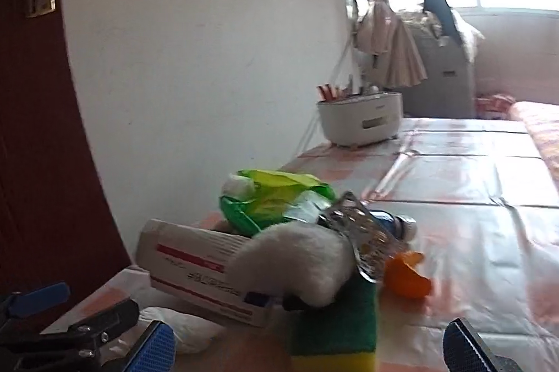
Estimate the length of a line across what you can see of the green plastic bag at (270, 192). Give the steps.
Real size ≈ 10.9 cm
Opposite edges: (222, 213), (311, 175)
Size in pixels = √((311 − 222)² + (213 − 175)²) = 97 px
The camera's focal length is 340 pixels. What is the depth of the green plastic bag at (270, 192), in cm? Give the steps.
Depth = focal length × real size / size in pixels = 340 × 10.9 / 97 = 38.2 cm
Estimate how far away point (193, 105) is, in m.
0.767
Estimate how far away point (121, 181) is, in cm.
62.4
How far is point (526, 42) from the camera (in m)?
1.858
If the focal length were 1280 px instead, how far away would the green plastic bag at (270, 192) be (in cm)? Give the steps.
Depth = focal length × real size / size in pixels = 1280 × 10.9 / 97 = 143.8 cm
